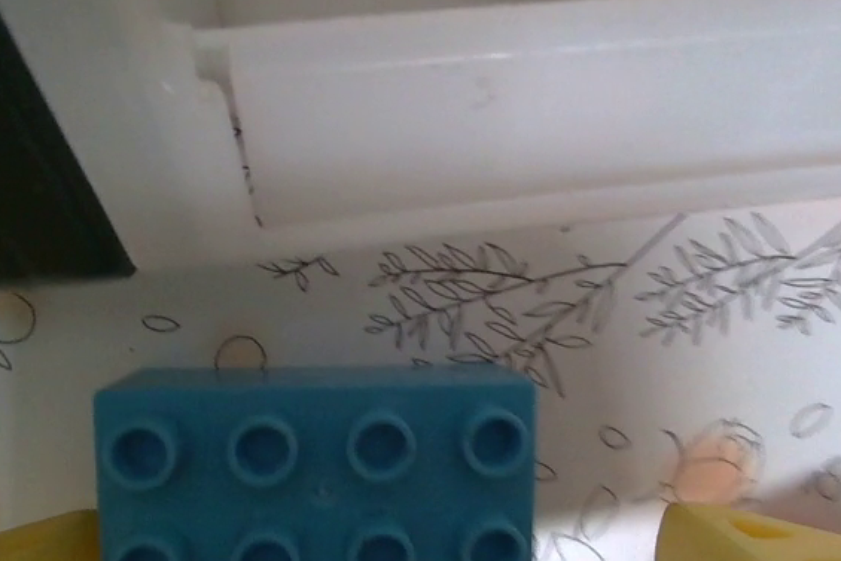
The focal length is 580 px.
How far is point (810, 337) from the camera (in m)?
0.109
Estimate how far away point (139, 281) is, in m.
0.097
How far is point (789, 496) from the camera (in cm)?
11.1
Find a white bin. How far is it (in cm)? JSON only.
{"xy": [524, 98], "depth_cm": 6.0}
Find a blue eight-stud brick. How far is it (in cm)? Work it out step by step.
Position in the image: (316, 482)
Endpoints: (96, 489), (535, 472)
Apparent size = √((535 − 96)² + (489 − 472)²) = 439 px
Actual size ≈ 6.2 cm
Depth = focal length × actual size / apparent size = 580 × 6.2 / 439 = 8.2 cm
